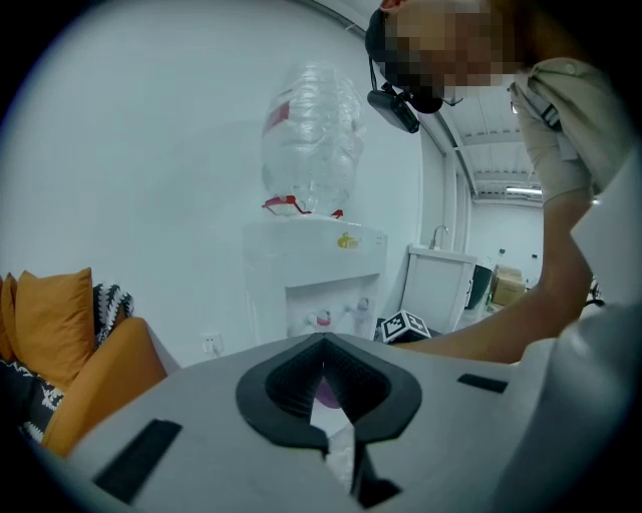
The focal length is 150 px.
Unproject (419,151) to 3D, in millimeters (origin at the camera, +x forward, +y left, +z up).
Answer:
(1168, -973, 1038)

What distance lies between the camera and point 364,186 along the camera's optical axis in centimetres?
78.6

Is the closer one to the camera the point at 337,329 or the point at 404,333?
the point at 404,333

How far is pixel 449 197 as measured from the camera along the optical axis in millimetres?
2188

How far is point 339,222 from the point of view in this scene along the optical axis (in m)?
0.261

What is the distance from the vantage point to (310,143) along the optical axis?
26.3cm

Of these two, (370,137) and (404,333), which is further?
(370,137)

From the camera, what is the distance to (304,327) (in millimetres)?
285

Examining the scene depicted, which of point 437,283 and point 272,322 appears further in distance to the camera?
point 437,283

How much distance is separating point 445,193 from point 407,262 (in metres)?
2.231

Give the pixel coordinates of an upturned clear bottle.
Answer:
(308,140)

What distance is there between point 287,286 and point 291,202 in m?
0.171

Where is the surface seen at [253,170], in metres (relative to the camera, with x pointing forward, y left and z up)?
(0.483, 0.250, 0.313)

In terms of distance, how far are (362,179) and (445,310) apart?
1.116m

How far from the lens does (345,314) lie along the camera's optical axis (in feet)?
1.104

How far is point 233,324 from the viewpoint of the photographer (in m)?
0.514

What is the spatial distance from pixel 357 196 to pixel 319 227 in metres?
0.624

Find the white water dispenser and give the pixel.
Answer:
(313, 262)

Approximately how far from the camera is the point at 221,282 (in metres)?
0.477
